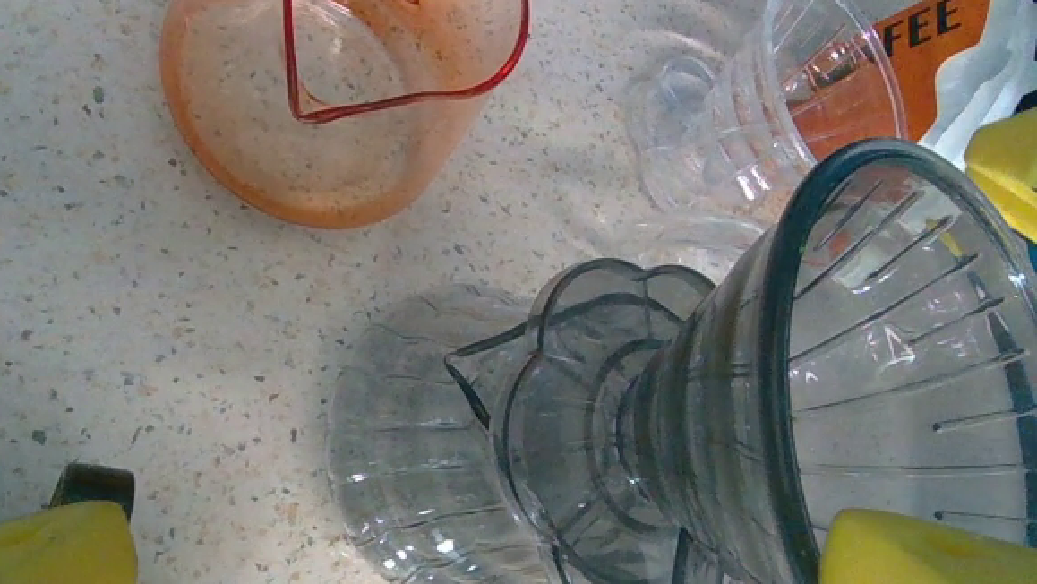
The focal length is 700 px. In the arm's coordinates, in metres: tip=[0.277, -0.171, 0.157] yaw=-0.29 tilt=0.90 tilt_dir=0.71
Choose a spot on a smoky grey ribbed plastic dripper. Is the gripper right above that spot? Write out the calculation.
Smoky grey ribbed plastic dripper: pixel (733, 452)
Where the gripper would land: (207, 498)
Offset right in the picture ~ 0.040 m
Offset up in the picture ~ 0.012 m
Picture right, in the arm's axes = (cos(yaw), sin(yaw)) = (cos(-0.29), sin(-0.29)) = (0.958, -0.286)
Picture up, in the arm's axes = (-sin(yaw), cos(yaw)) = (0.286, 0.958)
Move = offset right * picture right + offset up * picture up = 0.040 * (0.958, -0.286) + 0.012 * (0.286, 0.958) = (0.042, 0.000) m
New position = tip + move = (0.277, -0.171) + (0.042, 0.000) = (0.319, -0.171) m
Length of the move = sqrt(0.042**2 + 0.000**2) = 0.042 m
Lined up (within 0.02 m)? 0.042 >= 0.02, so no
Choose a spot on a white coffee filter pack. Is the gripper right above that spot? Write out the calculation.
White coffee filter pack: pixel (1005, 49)
Where the gripper would land: (207, 498)
Offset right in the picture ~ 0.333 m
Offset up in the picture ~ 0.211 m
Picture right, in the arm's axes = (cos(yaw), sin(yaw)) = (cos(-0.29), sin(-0.29)) = (0.958, -0.286)
Picture up, in the arm's axes = (-sin(yaw), cos(yaw)) = (0.286, 0.958)
Move = offset right * picture right + offset up * picture up = 0.333 * (0.958, -0.286) + 0.211 * (0.286, 0.958) = (0.379, 0.107) m
New position = tip + move = (0.277, -0.171) + (0.379, 0.107) = (0.656, -0.064) m
Length of the move = sqrt(0.379**2 + 0.107**2) = 0.394 m
Lined up (within 0.02 m)? 0.394 >= 0.02, so no
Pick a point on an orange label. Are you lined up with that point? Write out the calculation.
Orange label: pixel (948, 18)
Where the gripper would land: (207, 498)
Offset right in the picture ~ 0.317 m
Offset up in the picture ~ 0.231 m
Picture right, in the arm's axes = (cos(yaw), sin(yaw)) = (cos(-0.29), sin(-0.29)) = (0.958, -0.286)
Picture up, in the arm's axes = (-sin(yaw), cos(yaw)) = (0.286, 0.958)
Move = offset right * picture right + offset up * picture up = 0.317 * (0.958, -0.286) + 0.231 * (0.286, 0.958) = (0.370, 0.131) m
New position = tip + move = (0.277, -0.171) + (0.370, 0.131) = (0.647, -0.040) m
Length of the move = sqrt(0.370**2 + 0.131**2) = 0.393 m
Lined up (within 0.02 m)? 0.393 >= 0.02, so no
